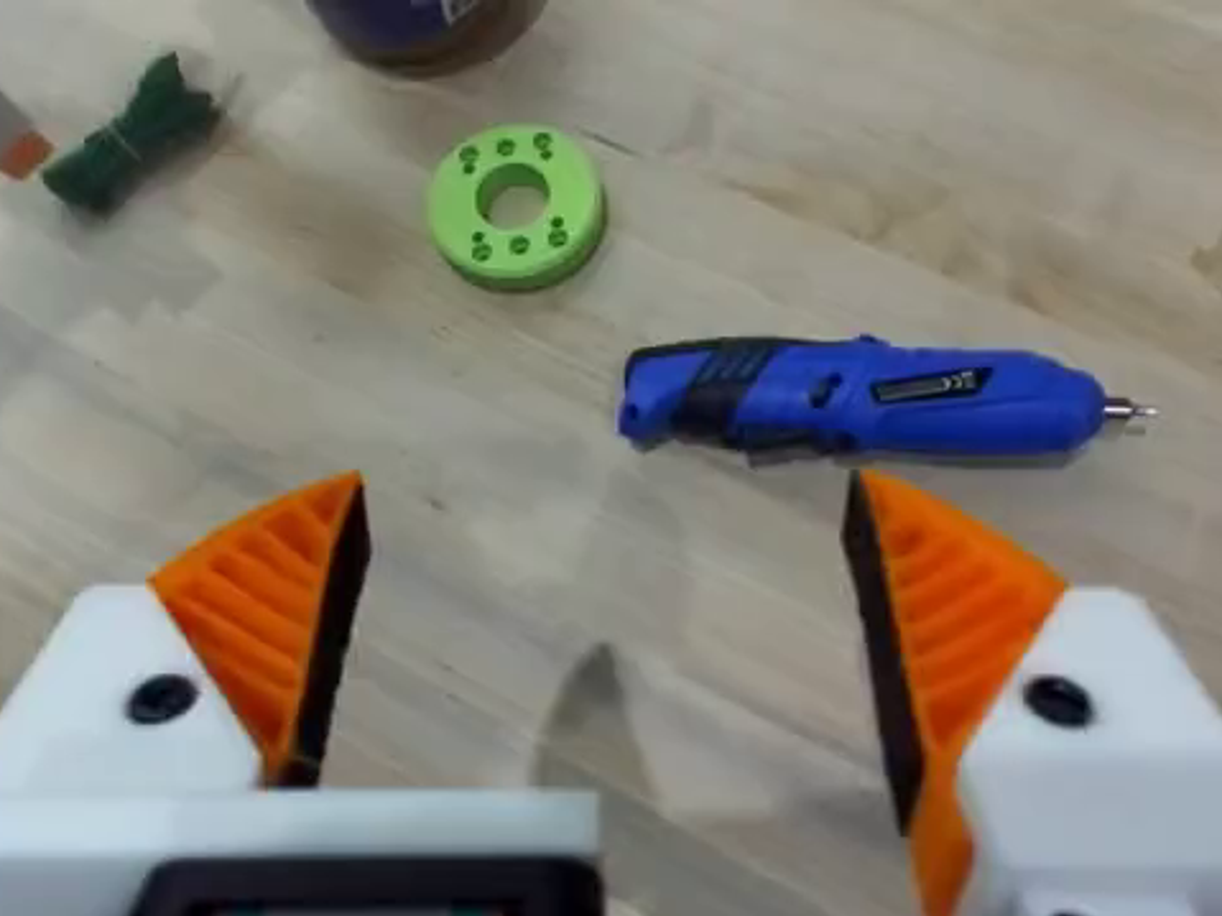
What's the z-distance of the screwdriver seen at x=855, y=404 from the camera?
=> I'd say 39.4 centimeters.
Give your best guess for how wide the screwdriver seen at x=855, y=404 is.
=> 5.0 centimeters, roughly.
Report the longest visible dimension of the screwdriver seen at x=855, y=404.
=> It's about 22.7 centimeters long.
